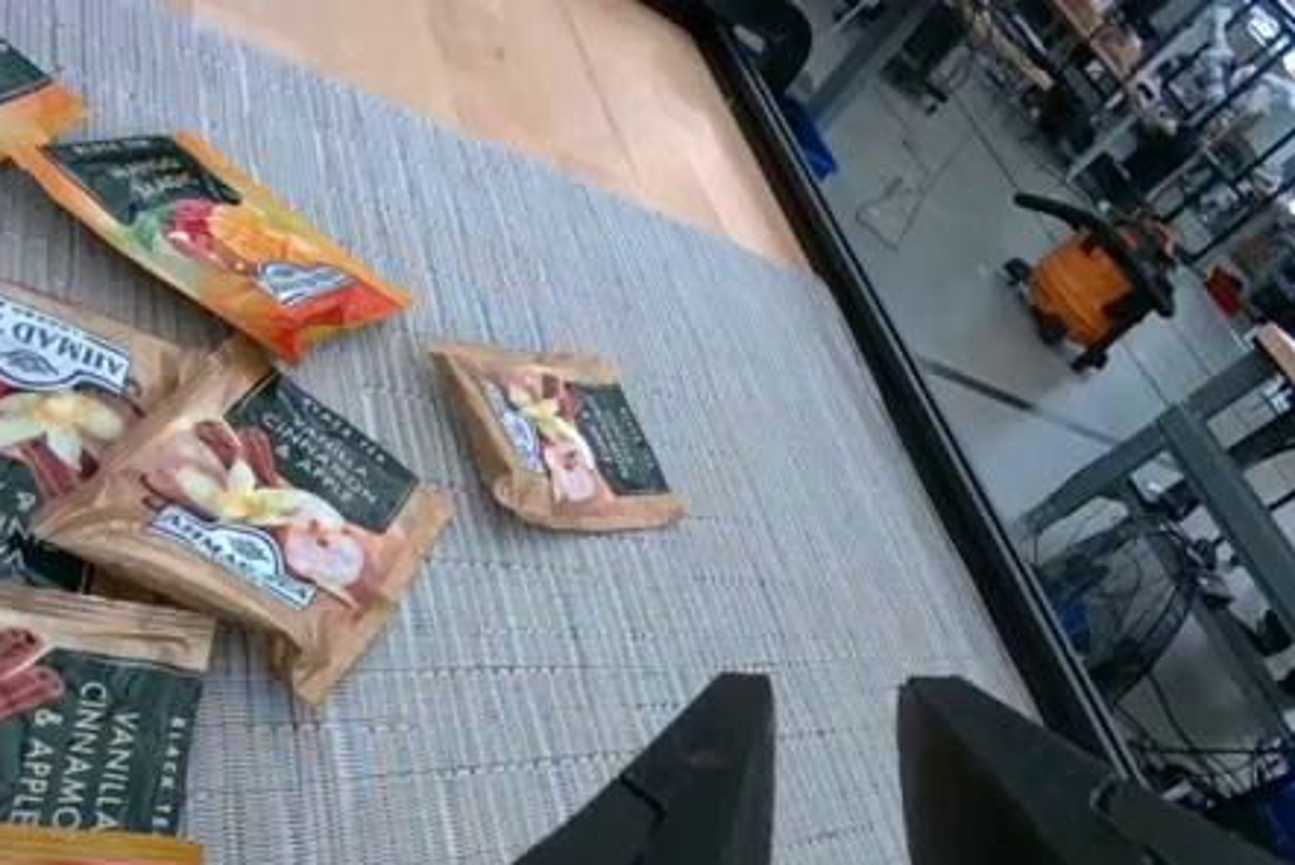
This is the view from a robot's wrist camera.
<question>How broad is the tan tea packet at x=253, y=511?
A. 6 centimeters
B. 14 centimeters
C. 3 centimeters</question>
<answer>A</answer>
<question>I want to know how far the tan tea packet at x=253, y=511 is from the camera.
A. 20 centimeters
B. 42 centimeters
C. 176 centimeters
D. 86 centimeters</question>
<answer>A</answer>
